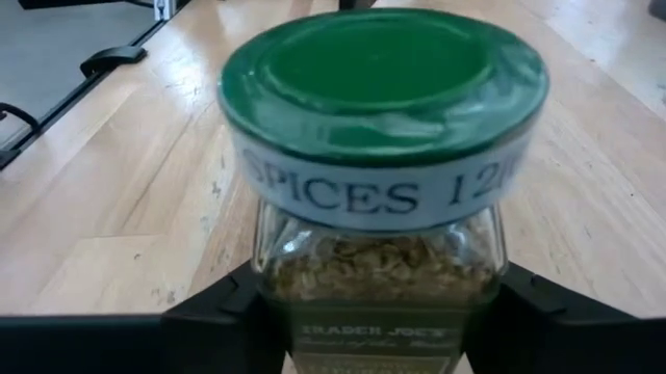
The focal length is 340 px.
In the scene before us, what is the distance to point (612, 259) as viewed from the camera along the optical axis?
0.14m

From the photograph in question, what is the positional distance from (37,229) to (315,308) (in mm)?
194

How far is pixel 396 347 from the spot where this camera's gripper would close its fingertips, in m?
0.04

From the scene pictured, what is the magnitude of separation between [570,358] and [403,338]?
28mm

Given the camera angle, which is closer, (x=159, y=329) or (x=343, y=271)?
(x=159, y=329)

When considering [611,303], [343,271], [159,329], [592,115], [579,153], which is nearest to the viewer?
[159,329]

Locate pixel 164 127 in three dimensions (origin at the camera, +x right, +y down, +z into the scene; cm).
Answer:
(-12.3, -4.5, 24.2)

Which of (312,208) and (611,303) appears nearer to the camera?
(312,208)

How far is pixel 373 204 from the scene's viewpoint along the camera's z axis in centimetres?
4.9

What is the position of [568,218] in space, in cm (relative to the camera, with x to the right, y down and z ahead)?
(10.9, 1.4, 15.5)

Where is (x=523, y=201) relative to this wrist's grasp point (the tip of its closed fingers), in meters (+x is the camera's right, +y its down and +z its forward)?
(0.083, -0.012, 0.055)

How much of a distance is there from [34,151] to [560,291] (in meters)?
0.31

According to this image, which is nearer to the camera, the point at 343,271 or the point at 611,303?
the point at 343,271

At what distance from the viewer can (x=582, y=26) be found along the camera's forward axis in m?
0.31

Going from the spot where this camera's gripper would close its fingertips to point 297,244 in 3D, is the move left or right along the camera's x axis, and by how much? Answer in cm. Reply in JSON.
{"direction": "left", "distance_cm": 1.8}

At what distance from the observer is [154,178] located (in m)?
0.20

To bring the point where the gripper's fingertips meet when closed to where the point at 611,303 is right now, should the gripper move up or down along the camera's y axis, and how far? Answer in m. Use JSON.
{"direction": "down", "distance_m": 0.025}

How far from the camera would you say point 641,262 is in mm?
136

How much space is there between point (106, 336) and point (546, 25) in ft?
1.31

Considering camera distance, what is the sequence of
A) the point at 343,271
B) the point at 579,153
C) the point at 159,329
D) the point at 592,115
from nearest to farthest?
the point at 159,329, the point at 343,271, the point at 579,153, the point at 592,115

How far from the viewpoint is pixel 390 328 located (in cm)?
6.6

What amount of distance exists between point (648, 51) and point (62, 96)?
49.7cm

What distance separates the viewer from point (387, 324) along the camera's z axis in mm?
66

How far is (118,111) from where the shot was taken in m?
0.27

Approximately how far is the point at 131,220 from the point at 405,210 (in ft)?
0.57

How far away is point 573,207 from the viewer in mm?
159

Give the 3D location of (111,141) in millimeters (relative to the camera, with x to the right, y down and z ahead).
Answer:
(-157, -33, 235)
